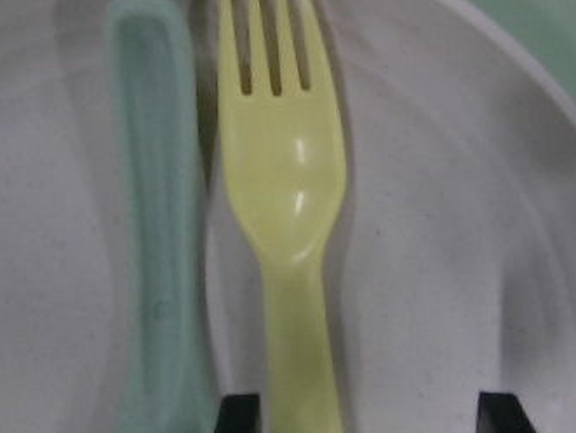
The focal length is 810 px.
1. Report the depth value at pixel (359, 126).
Around 16.7 centimeters.
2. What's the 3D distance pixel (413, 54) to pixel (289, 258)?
Around 4.8 centimeters.
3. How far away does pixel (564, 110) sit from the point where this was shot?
Around 14.7 centimeters.
